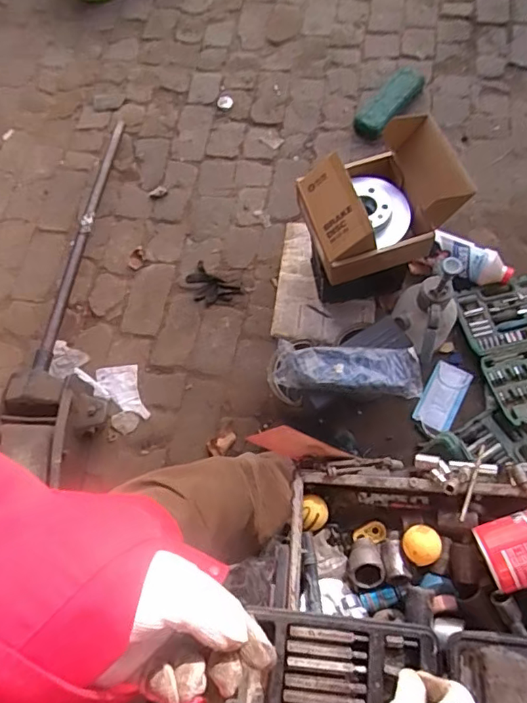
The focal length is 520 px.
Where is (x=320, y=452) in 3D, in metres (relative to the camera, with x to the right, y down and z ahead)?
(0.063, 0.111, 0.579)

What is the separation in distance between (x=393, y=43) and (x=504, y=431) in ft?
4.77

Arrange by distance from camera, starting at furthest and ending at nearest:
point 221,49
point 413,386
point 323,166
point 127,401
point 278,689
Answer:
point 221,49, point 127,401, point 323,166, point 413,386, point 278,689

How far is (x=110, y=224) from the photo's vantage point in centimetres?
158.1

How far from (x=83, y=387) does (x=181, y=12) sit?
61.91 inches

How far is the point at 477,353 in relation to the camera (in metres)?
1.32

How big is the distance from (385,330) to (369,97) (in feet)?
3.10

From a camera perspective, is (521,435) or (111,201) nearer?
(521,435)

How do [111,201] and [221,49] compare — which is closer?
[111,201]

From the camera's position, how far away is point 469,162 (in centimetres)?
162.3

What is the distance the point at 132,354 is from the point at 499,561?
110.1 centimetres

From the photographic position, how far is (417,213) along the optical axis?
1.20 metres

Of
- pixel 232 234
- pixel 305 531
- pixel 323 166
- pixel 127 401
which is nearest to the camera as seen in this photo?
pixel 305 531

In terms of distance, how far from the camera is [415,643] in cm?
48.6

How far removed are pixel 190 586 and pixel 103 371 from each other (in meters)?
1.14

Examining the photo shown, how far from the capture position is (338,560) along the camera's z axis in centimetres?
57.4

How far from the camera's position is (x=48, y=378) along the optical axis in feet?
4.09

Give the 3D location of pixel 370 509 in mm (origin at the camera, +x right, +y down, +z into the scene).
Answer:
(125, 184, 609)

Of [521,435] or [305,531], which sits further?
[521,435]

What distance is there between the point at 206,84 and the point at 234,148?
0.32 m

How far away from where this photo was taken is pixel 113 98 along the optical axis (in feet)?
5.78

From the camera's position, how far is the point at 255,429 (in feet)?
4.39

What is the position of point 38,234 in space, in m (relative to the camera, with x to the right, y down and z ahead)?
(-0.676, -0.352, 1.577)
